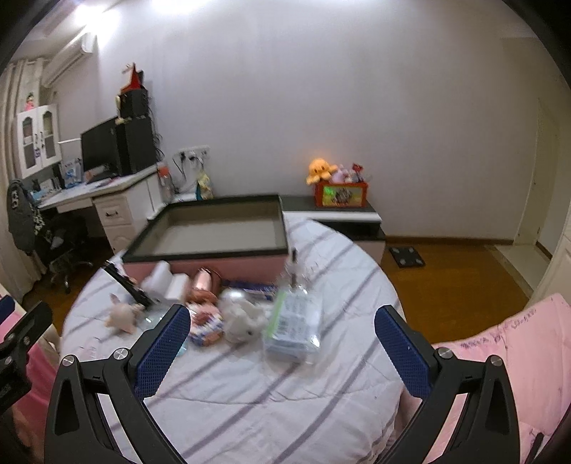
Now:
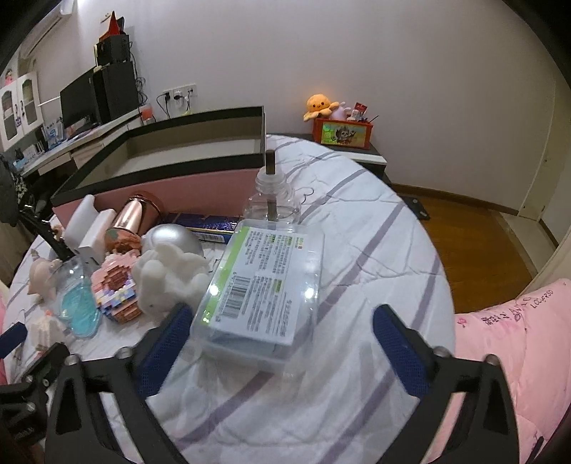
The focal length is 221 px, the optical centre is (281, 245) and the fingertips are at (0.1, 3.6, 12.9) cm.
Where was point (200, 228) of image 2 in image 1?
[251, 290]
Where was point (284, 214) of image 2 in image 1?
[301, 282]
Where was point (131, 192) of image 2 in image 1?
[199, 265]
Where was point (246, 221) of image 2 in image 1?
[281, 288]
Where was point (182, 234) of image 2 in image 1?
[246, 295]
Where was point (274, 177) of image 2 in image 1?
[296, 264]
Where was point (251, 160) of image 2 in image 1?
[281, 252]
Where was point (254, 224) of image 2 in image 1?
[286, 290]
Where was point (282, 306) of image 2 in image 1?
[305, 328]
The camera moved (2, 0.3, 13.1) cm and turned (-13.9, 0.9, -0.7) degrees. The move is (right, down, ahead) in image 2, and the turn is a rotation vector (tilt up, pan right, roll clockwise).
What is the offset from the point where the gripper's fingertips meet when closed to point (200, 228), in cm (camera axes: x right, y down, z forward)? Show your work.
In image 1: (251, 290)
Lens distortion: too large to triangulate
Depth by eye ≈ 17.4 cm
Right of the camera ≈ -6.7 cm
Down from the camera ≈ -1.4 cm
Offset = (right, down, depth) - fingertips = (-6.7, -1.4, 17.4) - (0.1, 3.6, 12.9) = (-6.8, -5.0, 4.5) cm
Is that point where the fingertips would close? no
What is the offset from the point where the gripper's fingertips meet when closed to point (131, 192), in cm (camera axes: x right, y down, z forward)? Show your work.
In image 1: (199, 265)
Lens distortion: too large to triangulate
Depth by eye ≈ 16.9 cm
Right of the camera ≈ -14.2 cm
Down from the camera ≈ -5.0 cm
Offset = (right, down, depth) - fingertips = (-14.2, -5.0, 16.9) - (0.1, 3.6, 12.9) = (-14.3, -8.6, 4.0) cm
Is that point where the fingertips would close? no
